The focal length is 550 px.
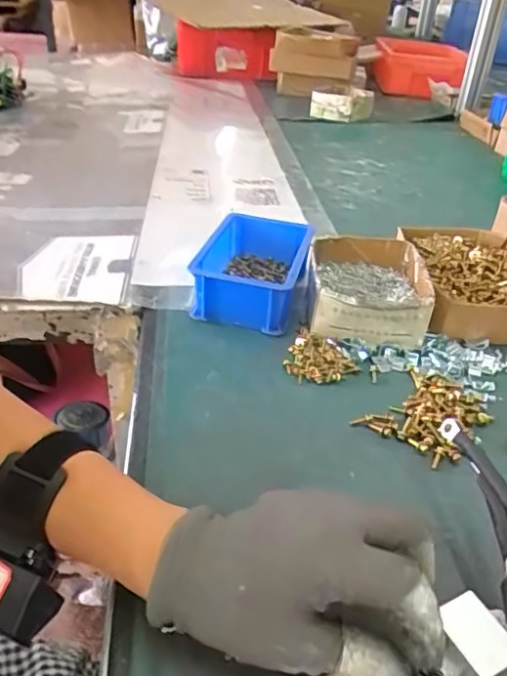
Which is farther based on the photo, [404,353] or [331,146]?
[331,146]

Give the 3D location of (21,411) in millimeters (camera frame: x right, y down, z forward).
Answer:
(-137, 44, 324)

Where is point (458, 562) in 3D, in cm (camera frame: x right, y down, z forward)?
(12.2, 13.3, 32.5)

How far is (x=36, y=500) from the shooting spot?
0.940 feet

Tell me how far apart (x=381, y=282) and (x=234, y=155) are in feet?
1.894

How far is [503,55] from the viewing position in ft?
6.836

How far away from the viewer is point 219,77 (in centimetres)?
148.9

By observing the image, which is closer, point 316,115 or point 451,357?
point 451,357

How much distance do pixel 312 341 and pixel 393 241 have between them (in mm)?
150

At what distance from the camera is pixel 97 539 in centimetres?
27.7

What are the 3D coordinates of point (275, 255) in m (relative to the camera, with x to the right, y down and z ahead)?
(0.025, -0.090, 0.594)

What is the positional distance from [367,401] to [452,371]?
0.290 ft

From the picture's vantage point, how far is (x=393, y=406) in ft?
1.417

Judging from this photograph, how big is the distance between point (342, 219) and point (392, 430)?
0.465 m

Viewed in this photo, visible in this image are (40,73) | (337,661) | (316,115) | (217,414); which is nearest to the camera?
(337,661)

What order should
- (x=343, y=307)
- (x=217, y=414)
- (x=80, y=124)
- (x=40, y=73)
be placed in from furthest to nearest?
(x=40, y=73) → (x=80, y=124) → (x=343, y=307) → (x=217, y=414)

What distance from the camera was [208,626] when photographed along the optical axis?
253 millimetres

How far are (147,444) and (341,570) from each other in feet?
0.659

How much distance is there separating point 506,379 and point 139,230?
43.7 centimetres

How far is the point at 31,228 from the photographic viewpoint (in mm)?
671

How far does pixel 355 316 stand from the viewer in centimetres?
47.7

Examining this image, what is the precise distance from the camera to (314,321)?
496 mm

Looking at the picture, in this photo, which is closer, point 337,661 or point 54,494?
point 337,661
